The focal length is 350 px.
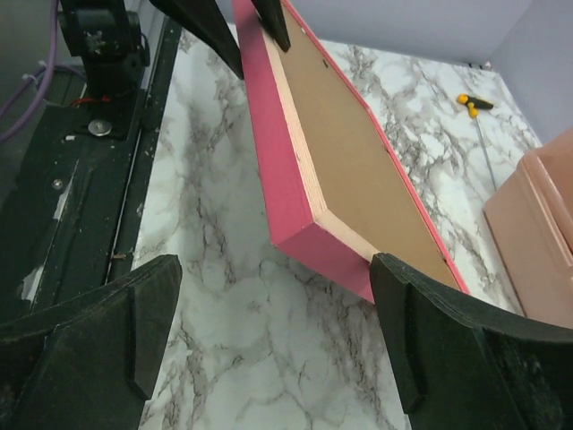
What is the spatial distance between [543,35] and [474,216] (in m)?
0.467

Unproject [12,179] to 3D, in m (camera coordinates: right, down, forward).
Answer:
(-0.335, -0.045, 0.421)

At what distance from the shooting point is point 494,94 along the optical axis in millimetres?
755

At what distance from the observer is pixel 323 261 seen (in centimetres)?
14.8

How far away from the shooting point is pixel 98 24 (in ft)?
1.360

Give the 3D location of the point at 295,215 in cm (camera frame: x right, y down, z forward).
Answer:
(0.3, -0.1, 13.7)

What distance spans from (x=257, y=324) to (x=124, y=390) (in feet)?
0.990

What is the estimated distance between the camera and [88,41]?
16.67 inches

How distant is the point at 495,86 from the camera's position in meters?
0.774

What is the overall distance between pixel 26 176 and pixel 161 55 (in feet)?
0.997

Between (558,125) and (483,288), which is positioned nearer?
(483,288)

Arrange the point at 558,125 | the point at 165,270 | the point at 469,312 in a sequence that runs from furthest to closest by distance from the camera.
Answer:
the point at 558,125, the point at 165,270, the point at 469,312

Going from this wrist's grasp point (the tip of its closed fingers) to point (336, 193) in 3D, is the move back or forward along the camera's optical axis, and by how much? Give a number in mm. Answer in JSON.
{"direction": "forward", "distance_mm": 39}

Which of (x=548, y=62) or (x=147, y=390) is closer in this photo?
(x=147, y=390)

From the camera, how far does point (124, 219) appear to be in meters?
0.431

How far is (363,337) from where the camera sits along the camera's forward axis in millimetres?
410

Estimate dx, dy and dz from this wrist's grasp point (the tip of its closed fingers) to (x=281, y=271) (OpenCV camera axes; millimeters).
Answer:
(-3, 48, 283)

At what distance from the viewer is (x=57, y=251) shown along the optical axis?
39.0 centimetres

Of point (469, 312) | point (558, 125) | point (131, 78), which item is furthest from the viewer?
point (558, 125)

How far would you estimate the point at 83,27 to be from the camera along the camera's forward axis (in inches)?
16.14

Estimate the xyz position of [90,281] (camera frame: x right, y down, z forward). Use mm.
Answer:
(-217, 71, 381)

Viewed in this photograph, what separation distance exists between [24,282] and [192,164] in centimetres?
23.7

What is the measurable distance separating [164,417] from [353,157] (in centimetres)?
29.5

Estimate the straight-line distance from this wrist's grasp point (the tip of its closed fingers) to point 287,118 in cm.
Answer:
6.9

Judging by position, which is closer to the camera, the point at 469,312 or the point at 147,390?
the point at 469,312

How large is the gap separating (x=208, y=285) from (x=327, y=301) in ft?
0.467

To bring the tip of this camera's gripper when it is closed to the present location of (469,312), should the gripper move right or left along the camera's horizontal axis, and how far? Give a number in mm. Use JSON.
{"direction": "right", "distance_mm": 49}
